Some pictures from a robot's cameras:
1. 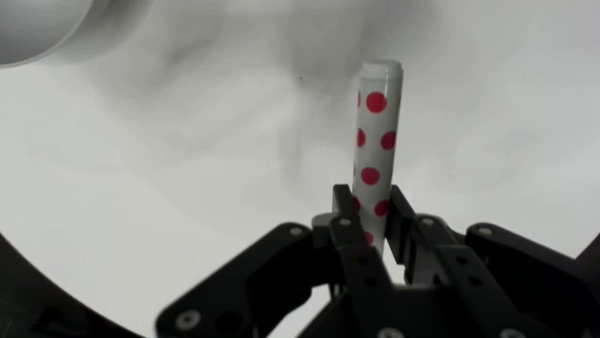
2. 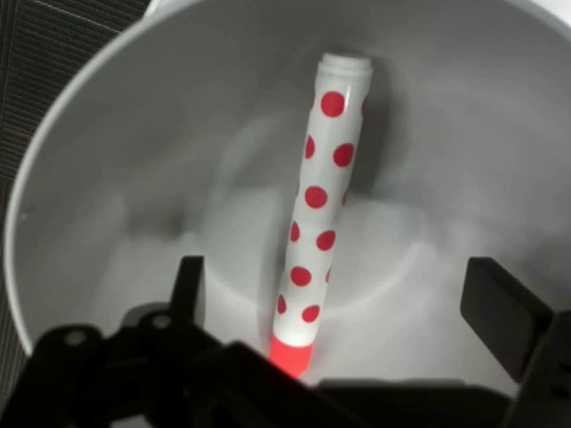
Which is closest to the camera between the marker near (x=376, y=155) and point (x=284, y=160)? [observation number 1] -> marker near (x=376, y=155)
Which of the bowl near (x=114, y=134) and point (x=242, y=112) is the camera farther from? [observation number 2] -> point (x=242, y=112)
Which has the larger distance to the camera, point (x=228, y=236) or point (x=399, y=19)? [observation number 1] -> point (x=228, y=236)
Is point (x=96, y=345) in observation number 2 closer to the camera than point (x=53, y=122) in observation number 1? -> Yes.
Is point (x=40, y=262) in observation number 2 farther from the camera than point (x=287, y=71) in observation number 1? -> No.
